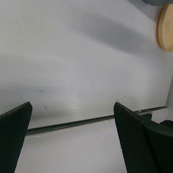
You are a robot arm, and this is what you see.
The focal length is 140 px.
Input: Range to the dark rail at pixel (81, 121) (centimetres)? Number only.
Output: 39.0
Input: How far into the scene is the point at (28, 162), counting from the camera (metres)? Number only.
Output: 0.299
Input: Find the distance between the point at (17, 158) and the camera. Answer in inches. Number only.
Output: 4.4
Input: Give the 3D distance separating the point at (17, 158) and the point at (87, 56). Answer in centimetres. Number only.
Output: 28.0
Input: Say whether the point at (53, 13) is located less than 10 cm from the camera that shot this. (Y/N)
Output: N
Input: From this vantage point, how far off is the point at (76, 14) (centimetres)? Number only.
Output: 30.6
